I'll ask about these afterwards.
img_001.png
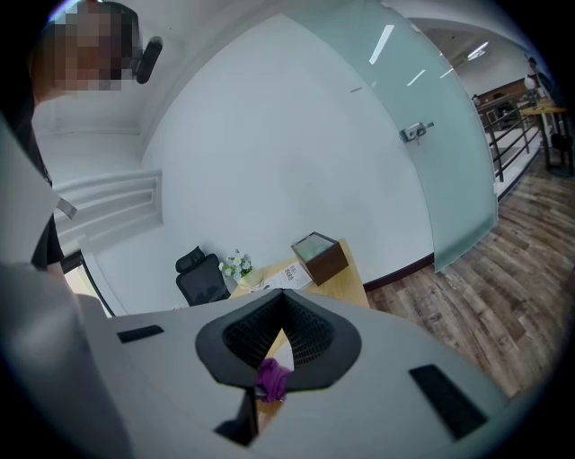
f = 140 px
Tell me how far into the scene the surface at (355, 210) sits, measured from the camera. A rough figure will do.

824 millimeters from the camera.

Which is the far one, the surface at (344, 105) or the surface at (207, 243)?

The surface at (207, 243) sits farther back.

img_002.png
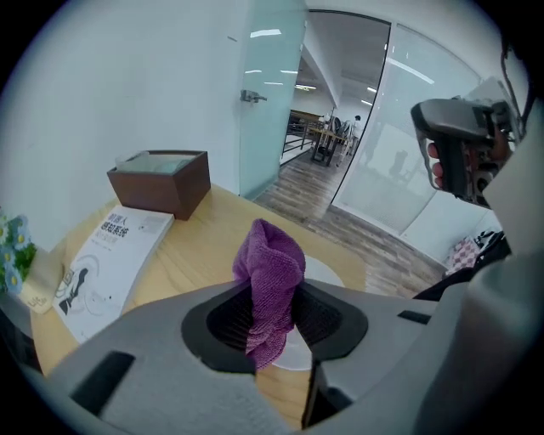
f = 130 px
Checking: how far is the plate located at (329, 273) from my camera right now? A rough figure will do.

The depth is 185 millimeters.

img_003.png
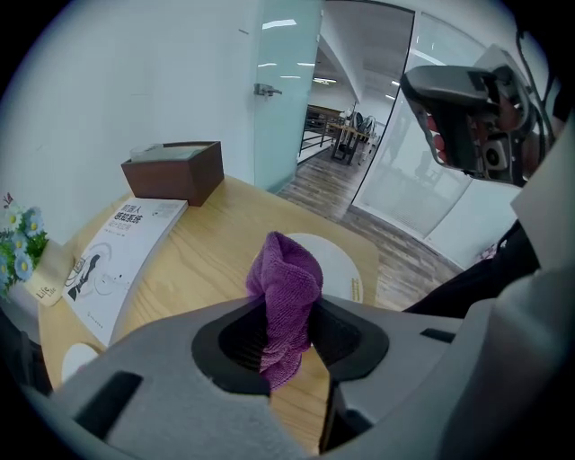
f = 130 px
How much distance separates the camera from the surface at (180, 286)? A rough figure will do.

142 millimeters from the camera.

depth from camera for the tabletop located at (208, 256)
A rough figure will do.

Estimated at 179 millimeters.

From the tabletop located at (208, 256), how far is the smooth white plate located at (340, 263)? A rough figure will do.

That's roughly 197 millimeters.

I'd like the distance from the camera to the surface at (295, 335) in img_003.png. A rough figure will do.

Around 80 millimeters.

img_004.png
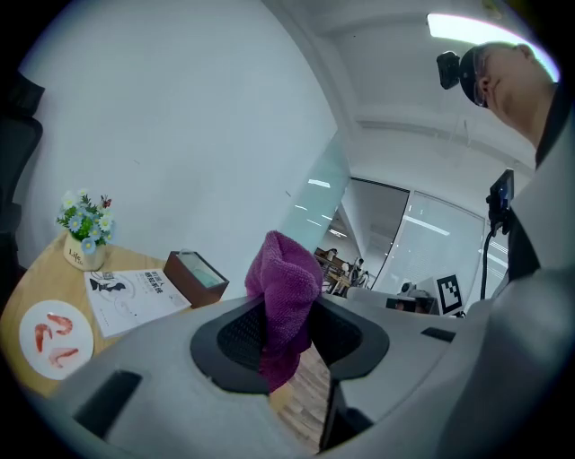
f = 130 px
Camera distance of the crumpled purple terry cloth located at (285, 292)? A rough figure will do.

Around 78 millimeters.

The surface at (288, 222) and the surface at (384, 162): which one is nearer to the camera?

The surface at (288, 222) is nearer the lens.

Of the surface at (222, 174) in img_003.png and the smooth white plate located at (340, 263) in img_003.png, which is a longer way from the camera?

The surface at (222, 174) in img_003.png, by depth.

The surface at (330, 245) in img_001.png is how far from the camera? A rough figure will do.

It's 419 millimeters away.

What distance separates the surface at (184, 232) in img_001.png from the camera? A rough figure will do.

Roughly 1333 millimeters.

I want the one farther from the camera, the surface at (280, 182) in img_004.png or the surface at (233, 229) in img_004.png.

The surface at (280, 182) in img_004.png is deeper.

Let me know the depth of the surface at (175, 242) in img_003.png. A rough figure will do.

The depth is 181 millimeters.

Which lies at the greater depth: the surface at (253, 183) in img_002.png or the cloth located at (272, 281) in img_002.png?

The surface at (253, 183) in img_002.png sits farther back.

